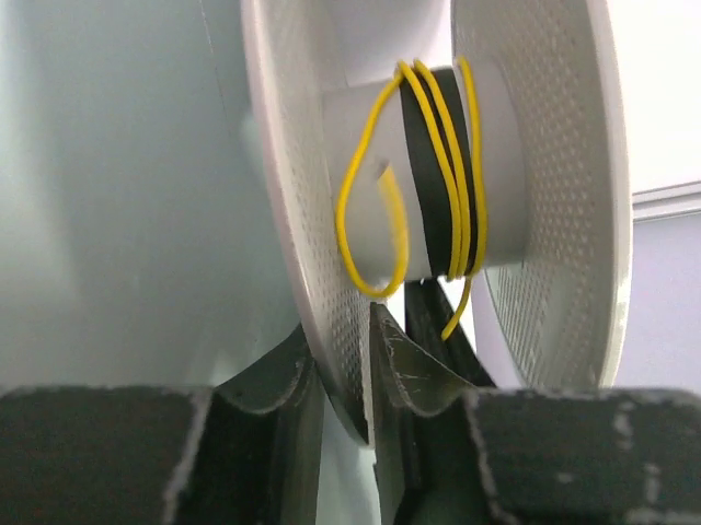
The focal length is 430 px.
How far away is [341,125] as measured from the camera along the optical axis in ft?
0.467

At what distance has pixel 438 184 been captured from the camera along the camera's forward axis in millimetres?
141

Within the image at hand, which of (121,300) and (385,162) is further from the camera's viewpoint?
(385,162)

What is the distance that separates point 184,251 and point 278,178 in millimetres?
69

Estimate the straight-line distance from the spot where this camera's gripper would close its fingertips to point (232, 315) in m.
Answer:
0.041

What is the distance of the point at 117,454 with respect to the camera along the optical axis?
32mm

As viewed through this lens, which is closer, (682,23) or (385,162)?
(385,162)

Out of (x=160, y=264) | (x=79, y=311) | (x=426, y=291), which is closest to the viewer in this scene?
(x=79, y=311)

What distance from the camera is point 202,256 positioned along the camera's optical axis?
0.143 metres

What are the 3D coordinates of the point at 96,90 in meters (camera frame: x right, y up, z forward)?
(-0.071, 0.049, 0.118)

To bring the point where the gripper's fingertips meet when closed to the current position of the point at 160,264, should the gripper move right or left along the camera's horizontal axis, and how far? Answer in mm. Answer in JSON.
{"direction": "left", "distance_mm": 56}

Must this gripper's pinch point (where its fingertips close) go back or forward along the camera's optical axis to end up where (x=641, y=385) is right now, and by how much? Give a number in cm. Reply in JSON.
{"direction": "forward", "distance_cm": 34.0}

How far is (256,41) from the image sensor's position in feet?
0.262

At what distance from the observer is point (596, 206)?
9.8 centimetres

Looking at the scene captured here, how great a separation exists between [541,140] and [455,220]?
0.117 feet

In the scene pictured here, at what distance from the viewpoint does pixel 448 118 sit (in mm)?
136

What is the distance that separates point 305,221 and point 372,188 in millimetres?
51

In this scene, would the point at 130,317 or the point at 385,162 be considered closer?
the point at 130,317

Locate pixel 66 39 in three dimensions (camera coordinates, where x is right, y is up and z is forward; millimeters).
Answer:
(-76, 60, 112)

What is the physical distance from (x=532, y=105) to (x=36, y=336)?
0.456 feet

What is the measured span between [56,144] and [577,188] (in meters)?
0.130

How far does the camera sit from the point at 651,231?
0.510 meters

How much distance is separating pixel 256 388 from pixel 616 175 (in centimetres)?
8.5

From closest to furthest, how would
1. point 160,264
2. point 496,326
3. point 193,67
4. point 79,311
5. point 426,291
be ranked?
1. point 79,311
2. point 160,264
3. point 193,67
4. point 426,291
5. point 496,326

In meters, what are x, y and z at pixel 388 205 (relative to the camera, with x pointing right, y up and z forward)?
(0.011, 0.020, 0.143)

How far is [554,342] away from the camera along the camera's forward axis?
0.415 feet

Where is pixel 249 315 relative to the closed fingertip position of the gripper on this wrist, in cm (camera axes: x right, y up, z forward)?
(-3.7, -0.1, 1.0)
